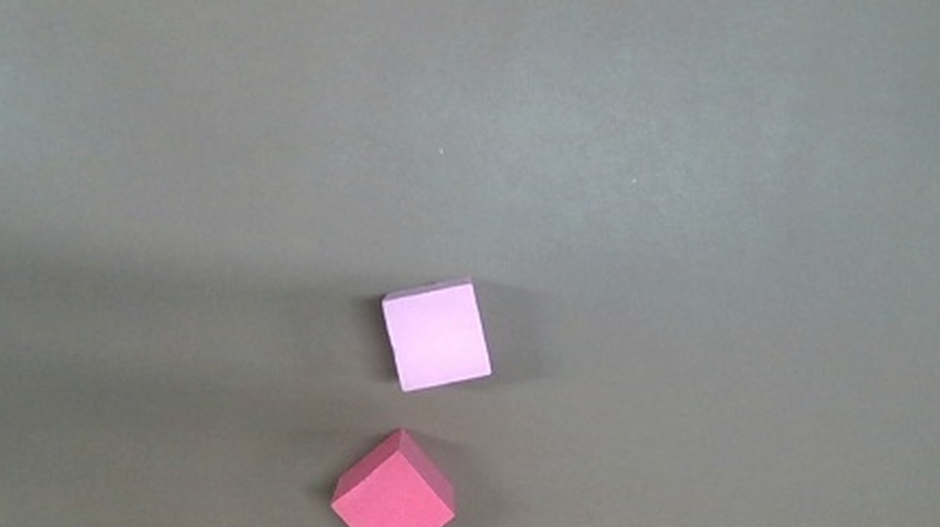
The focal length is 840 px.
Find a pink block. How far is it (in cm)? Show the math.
Position in the image: (435, 322)
Edges: (426, 288), (447, 383)
Size in the image = √((447 - 426)² + (383 - 288)²) = 97 px
Actual size ≈ 6.3 cm
Depth = focal length × actual size / size in the image = 840 × 6.3 / 97 = 54.6 cm
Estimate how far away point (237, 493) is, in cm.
61.2
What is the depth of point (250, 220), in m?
0.590
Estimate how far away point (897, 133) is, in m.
0.581
